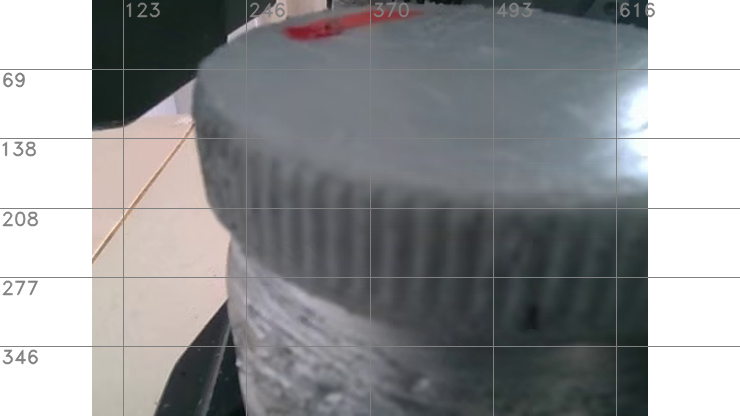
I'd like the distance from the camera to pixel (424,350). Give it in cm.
5.5 cm
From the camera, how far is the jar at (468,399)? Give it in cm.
5.6 cm
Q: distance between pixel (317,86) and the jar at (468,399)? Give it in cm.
3.8 cm
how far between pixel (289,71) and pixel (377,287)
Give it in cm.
3.0 cm
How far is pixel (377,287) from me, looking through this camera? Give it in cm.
5.2 cm
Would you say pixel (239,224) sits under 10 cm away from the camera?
Yes
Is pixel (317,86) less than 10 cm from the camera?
Yes
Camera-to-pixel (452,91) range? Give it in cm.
6.1 cm
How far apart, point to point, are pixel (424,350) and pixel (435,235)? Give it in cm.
1.5 cm
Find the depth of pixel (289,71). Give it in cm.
6.5 cm
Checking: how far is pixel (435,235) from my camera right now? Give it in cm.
4.7 cm
